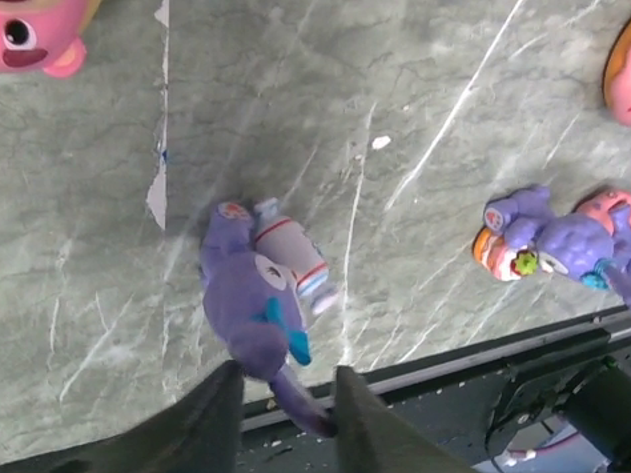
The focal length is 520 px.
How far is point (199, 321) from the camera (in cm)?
21.5
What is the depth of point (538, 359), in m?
0.39
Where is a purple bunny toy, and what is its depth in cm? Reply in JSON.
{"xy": [252, 309], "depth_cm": 14.9}
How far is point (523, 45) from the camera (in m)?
0.21
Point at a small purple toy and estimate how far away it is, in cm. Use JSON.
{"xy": [607, 245], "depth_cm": 23.1}
